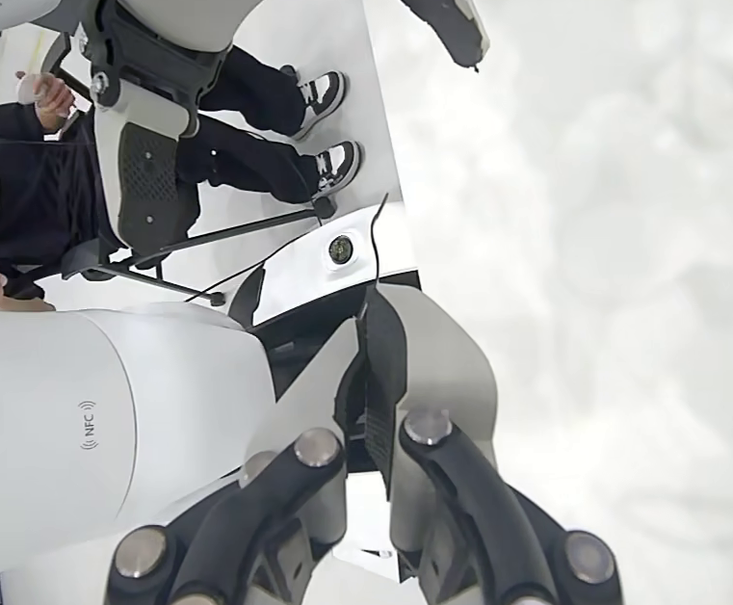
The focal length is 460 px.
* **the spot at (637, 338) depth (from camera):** 25.7 centimeters.
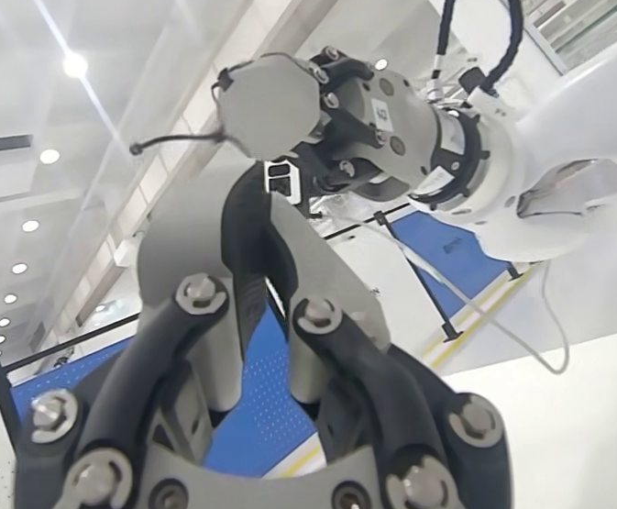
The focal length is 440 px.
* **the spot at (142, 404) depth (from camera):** 7.4 centimeters.
